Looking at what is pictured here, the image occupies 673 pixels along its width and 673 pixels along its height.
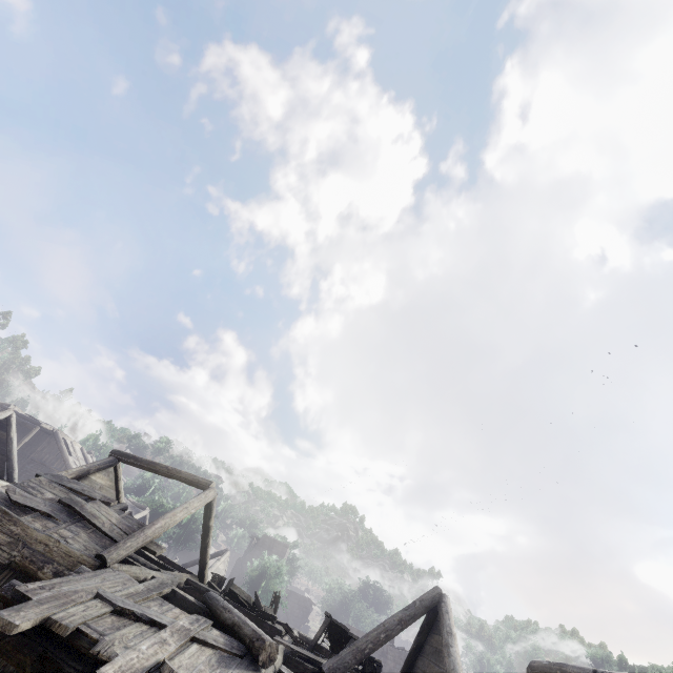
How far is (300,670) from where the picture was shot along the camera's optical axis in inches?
357

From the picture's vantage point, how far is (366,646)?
959 cm

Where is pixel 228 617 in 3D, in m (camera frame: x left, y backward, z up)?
(2.76, -8.62, -7.20)

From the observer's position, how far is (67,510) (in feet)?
33.2

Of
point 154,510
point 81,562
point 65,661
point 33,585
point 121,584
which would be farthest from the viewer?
point 154,510

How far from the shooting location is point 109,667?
509 centimetres

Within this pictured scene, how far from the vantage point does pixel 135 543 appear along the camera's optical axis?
369 inches

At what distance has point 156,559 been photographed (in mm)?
13938

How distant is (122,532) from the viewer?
997cm

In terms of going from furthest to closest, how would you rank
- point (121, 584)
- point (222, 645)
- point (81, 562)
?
point (81, 562) > point (121, 584) > point (222, 645)

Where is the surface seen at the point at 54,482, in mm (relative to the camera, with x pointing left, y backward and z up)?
(9453, -11266, -4876)

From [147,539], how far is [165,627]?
145 inches

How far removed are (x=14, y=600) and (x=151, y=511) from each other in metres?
39.7

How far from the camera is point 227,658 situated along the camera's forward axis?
680 cm

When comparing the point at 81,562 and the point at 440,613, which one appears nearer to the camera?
the point at 81,562

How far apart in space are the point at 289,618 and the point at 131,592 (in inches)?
1879

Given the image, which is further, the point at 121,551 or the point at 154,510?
the point at 154,510

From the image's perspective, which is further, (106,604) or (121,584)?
(121,584)

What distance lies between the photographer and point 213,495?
1327cm

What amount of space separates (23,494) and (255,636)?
8035 mm

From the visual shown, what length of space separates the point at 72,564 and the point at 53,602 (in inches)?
111

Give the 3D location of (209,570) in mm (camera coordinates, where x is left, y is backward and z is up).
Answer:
(10497, -27875, -19382)

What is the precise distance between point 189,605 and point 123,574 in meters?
2.57
